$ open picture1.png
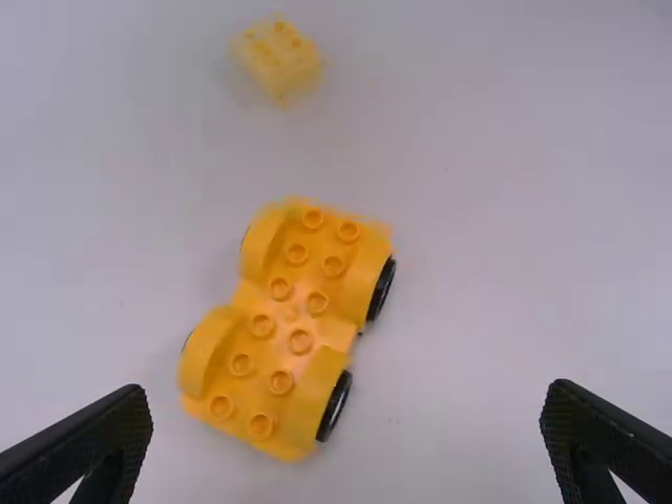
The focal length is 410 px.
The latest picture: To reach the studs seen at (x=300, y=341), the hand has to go left.
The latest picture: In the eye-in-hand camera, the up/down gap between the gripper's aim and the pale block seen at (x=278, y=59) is 7 cm up.
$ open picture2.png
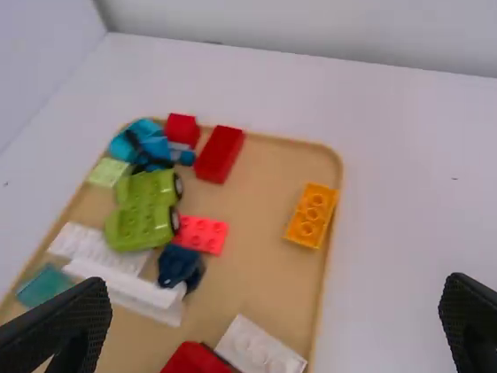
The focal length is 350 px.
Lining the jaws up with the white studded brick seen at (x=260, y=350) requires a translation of 1 cm left and 17 cm down.
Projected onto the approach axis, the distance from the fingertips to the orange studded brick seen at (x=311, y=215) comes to 20 cm.
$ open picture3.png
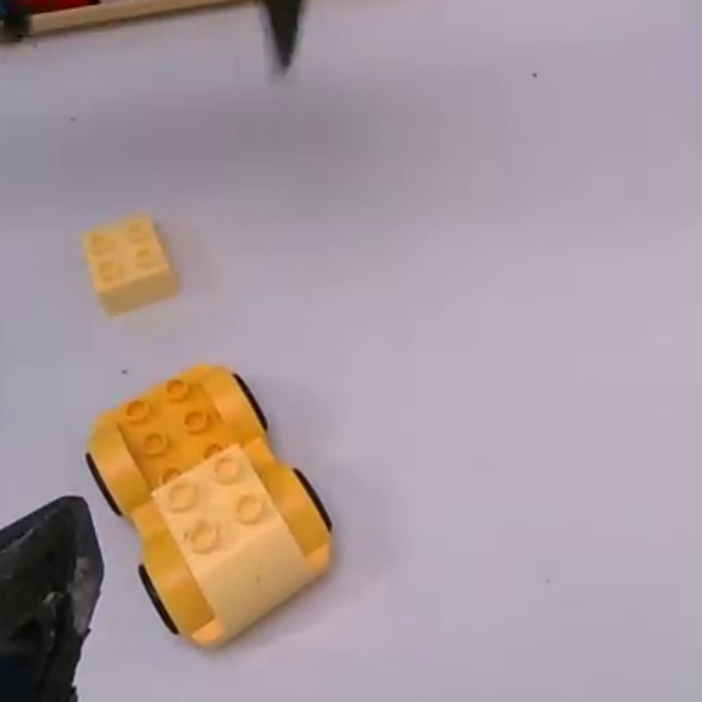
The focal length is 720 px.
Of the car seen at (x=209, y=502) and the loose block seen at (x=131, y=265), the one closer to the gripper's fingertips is the car.
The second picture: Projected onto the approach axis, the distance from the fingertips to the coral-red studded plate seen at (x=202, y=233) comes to 20 cm.
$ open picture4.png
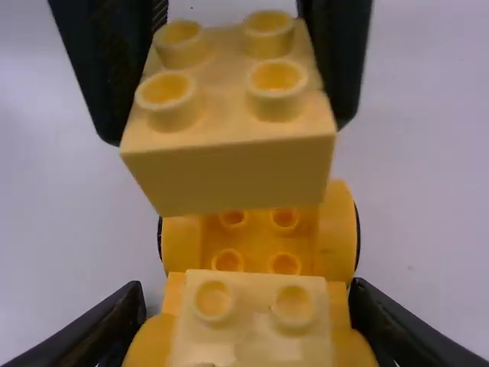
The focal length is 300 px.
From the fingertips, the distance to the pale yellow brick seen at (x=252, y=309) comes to 4 cm.
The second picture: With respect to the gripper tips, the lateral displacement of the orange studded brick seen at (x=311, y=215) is 3 cm right.
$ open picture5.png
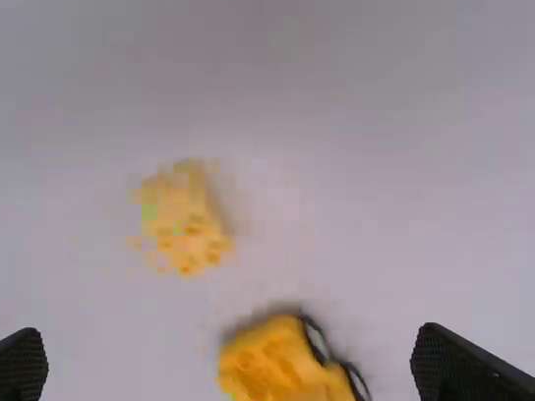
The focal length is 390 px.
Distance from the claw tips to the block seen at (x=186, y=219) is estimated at 9 cm.
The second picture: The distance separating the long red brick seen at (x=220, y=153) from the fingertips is 28 cm.
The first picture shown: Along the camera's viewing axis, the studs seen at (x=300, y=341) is 16 cm out.
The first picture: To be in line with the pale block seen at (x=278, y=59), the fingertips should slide 4 cm left.
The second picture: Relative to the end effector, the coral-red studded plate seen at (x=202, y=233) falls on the left.
